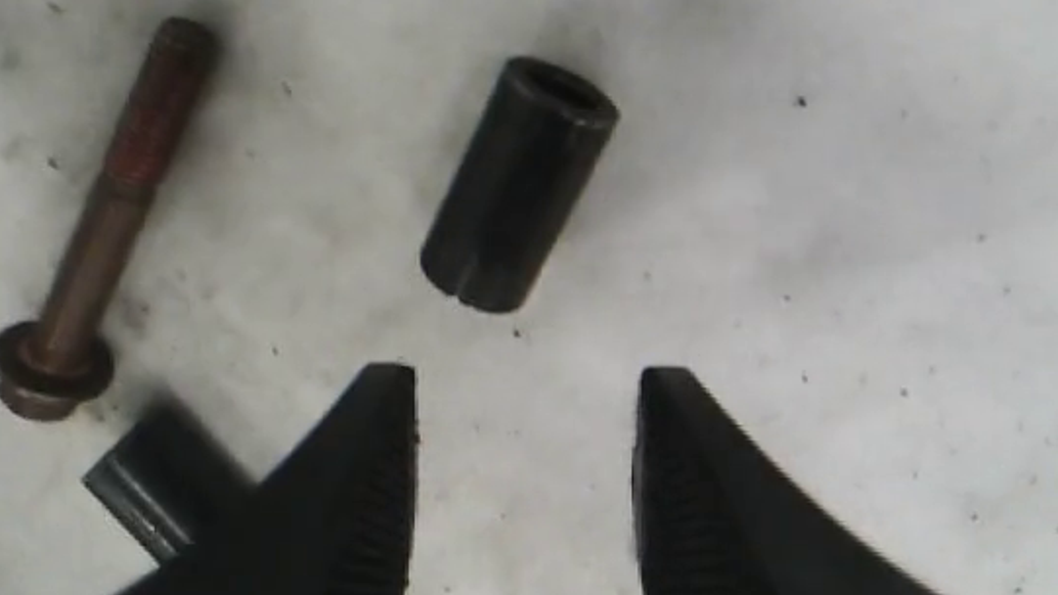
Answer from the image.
Q: Pretend the robot grabs the black sleeve near (x=521, y=184) and brings it to the loose rusty bolt near (x=100, y=218). Does the gripper carry it left or right in the frame?
A: Left
Q: Does the black sleeve near (x=521, y=184) come in narrower than 2.9 centimetres? True or false?
A: True
